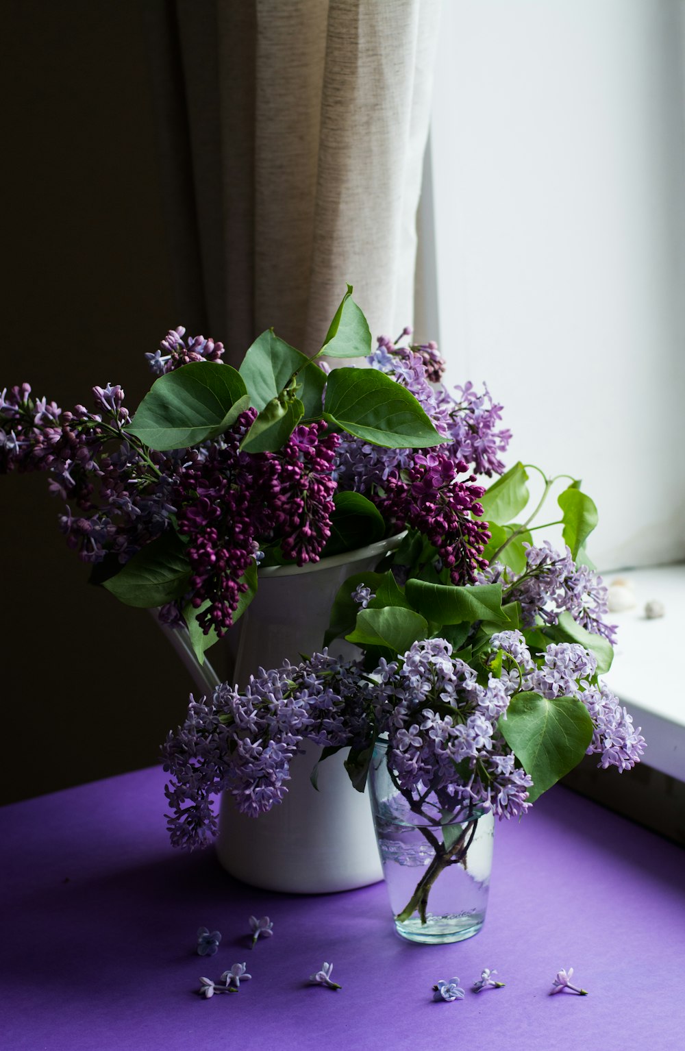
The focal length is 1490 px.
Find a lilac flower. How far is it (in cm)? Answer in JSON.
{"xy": [555, 590], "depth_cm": 97.6}
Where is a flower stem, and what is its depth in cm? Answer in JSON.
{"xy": [435, 872], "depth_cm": 97.5}
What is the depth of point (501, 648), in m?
0.92
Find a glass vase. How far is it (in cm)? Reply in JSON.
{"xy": [430, 861], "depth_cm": 97.5}
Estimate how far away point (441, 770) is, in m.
0.88
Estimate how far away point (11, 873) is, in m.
1.16
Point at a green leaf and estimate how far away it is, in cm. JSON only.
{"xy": [377, 410], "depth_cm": 92.9}
